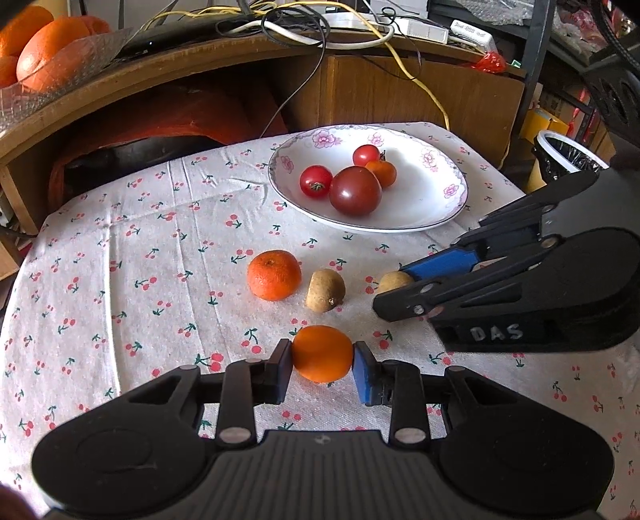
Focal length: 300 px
the dark brown-red fruit at pixel (354, 190), width
Give it in cm. Format: JSON
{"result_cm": 4.1}

How about the small orange at pixel (274, 275), does it exceed 2 centimetres across? Format: JSON
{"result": true}

Checking: how far is the white power strip at pixel (416, 29) from my camera right now (cm)? Format: JSON
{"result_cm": 37.1}

Checking: how far is the small orange at pixel (274, 275) from my camera right now (cm)? Format: JSON
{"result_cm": 18.2}

